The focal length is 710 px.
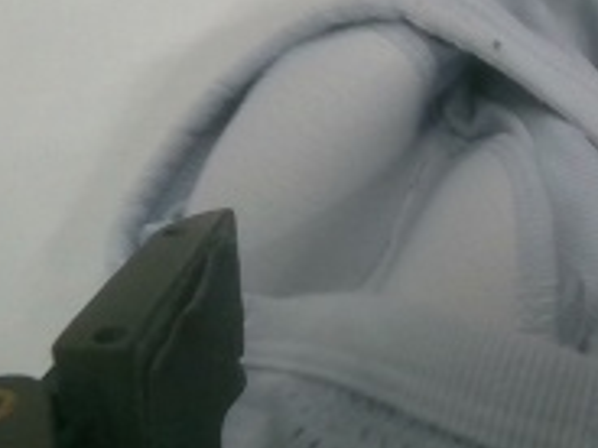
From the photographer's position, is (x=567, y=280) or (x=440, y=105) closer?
(x=567, y=280)

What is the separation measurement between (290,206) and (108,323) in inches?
2.58

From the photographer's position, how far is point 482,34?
129mm

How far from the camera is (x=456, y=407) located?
88mm

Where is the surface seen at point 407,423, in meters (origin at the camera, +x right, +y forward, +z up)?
(0.014, 0.088, -0.025)

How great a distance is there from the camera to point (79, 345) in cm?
6.9

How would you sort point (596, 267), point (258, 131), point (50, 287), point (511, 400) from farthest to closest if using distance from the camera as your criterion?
point (50, 287) > point (258, 131) > point (596, 267) > point (511, 400)

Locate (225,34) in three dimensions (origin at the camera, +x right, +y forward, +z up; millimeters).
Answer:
(-20, 201, 53)

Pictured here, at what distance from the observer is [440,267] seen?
12.8 centimetres

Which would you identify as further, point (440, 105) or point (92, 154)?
point (92, 154)

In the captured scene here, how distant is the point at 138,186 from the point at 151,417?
0.363 ft

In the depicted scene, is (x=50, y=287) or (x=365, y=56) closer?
(x=365, y=56)

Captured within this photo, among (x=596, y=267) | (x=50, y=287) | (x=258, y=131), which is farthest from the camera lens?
(x=50, y=287)

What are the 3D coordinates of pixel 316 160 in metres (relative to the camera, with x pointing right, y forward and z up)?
(0.004, 0.134, 0.012)

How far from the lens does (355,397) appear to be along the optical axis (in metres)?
0.09

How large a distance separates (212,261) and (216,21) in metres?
0.13

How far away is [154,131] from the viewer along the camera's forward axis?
0.612ft

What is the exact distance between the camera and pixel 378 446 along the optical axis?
0.291 feet

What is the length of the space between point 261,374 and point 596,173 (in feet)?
0.24

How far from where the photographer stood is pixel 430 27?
0.13 metres

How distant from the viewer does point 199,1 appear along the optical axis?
0.20 metres

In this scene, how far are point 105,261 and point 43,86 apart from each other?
0.05 m

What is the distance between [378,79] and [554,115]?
0.116 feet
